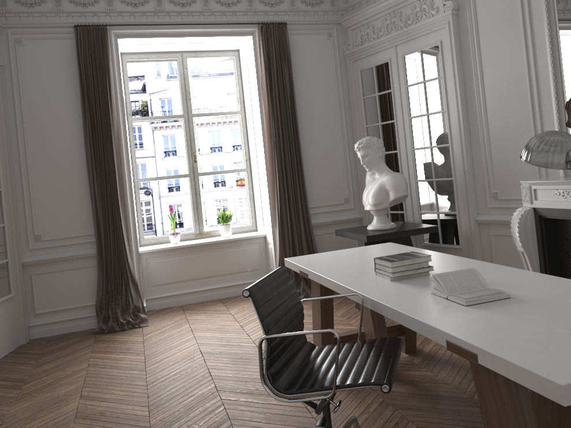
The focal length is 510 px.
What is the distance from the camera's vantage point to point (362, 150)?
16.2ft

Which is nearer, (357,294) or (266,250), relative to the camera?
(357,294)

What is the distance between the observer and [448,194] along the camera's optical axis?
16.5 ft

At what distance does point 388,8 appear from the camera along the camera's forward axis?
17.4 feet

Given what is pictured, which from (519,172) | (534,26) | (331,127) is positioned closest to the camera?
(534,26)

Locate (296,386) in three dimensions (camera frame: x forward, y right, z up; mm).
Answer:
(2171, 44, -704)

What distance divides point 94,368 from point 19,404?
2.10 feet

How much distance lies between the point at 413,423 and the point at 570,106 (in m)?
2.44

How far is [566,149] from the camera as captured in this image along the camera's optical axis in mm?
1775

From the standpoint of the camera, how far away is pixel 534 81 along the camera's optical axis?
416 centimetres

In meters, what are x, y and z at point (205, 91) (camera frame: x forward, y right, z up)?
(9.10, -1.44, 2.21)

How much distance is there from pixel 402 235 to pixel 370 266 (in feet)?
5.27

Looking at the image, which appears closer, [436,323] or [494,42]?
[436,323]

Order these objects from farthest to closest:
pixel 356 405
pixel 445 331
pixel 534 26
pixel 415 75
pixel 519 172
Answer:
pixel 415 75
pixel 519 172
pixel 534 26
pixel 356 405
pixel 445 331

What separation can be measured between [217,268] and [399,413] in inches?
138

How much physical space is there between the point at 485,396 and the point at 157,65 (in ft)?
27.1

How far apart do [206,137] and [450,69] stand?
530cm

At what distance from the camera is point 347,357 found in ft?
7.80

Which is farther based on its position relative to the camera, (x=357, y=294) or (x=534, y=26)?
(x=534, y=26)

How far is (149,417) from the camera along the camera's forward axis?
10.6ft

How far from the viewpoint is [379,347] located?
2.39m

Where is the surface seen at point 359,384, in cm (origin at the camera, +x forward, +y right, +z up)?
(204, 29, -66)

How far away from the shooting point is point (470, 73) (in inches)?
184
